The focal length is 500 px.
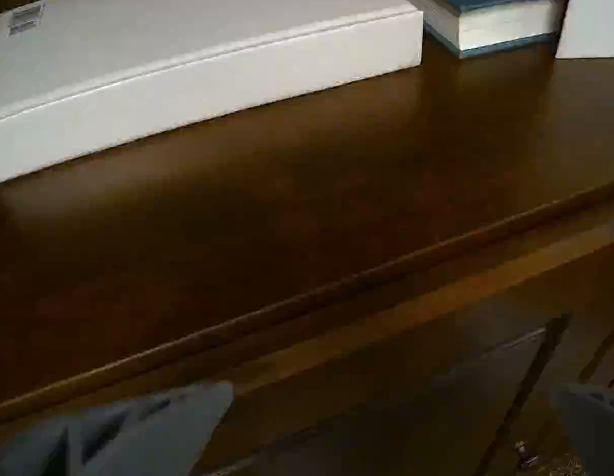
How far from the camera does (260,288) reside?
18.8 cm

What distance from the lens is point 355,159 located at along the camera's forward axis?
23.2 cm

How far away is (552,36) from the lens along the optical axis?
29.4 centimetres

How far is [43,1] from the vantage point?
326mm

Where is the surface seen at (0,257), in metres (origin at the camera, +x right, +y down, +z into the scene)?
(-0.133, 0.008, 0.215)

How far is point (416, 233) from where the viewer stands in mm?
198

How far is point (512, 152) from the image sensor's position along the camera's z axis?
22.5 cm

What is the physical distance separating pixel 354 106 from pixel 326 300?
0.398 feet

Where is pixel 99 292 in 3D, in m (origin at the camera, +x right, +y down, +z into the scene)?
(-0.081, 0.021, 0.196)

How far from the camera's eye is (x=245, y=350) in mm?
177

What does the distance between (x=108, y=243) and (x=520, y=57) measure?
249mm

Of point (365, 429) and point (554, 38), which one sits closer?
point (365, 429)

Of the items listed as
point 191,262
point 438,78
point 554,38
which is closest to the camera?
point 191,262

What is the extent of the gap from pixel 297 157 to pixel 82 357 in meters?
0.12

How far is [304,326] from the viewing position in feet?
0.60

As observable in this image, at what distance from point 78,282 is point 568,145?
228 mm

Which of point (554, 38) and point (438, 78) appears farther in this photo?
point (554, 38)

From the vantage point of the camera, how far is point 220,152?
246 millimetres

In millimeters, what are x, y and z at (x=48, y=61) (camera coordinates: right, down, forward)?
(-136, -91, 259)

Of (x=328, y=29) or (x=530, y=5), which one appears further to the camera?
(x=530, y=5)

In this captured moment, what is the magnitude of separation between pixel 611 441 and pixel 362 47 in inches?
9.14

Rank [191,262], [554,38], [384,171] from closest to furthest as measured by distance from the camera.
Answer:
[191,262]
[384,171]
[554,38]

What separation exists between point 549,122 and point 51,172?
0.826 feet
